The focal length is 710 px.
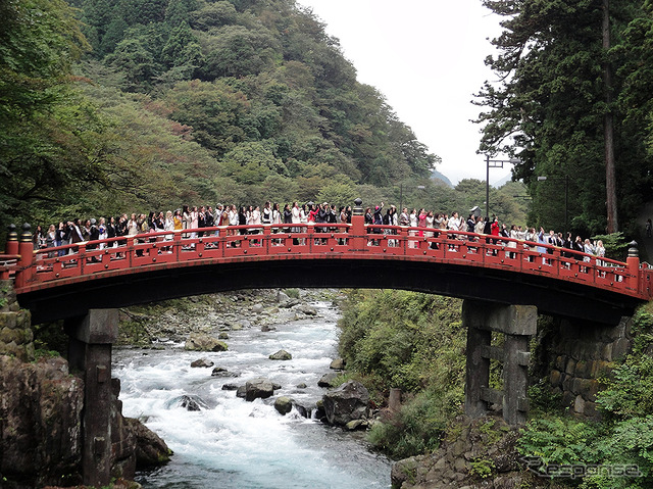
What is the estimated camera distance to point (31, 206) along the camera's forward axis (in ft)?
93.5

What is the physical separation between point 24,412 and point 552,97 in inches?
1101

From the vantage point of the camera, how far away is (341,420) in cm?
3244

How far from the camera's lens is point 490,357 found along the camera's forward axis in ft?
92.9

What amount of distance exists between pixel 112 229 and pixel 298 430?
13048 millimetres

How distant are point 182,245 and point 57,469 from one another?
771cm

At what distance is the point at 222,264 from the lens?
24.1 m

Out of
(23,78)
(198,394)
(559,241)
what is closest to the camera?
(23,78)

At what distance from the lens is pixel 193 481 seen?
86.0ft

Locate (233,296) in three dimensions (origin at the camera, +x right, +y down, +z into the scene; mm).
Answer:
(-8714, 4857, 65875)

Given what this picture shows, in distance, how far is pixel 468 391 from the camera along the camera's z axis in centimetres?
2855

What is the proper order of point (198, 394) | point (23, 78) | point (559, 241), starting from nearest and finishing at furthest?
point (23, 78)
point (559, 241)
point (198, 394)

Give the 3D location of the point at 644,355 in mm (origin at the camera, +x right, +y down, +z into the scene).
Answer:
(11372, 3979, 25250)

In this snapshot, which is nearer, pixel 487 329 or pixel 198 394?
pixel 487 329

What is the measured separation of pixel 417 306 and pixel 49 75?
2185 cm

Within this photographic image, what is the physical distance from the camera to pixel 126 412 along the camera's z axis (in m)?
32.8

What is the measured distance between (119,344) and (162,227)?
70.7 ft

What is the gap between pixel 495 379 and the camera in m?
30.6

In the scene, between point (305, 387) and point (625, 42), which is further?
point (305, 387)

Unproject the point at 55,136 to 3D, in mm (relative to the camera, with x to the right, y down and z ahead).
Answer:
(-10922, -4360, 28453)

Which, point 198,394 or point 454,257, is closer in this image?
point 454,257

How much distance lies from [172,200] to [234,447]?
27.5 meters

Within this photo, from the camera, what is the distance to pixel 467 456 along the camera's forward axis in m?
25.1
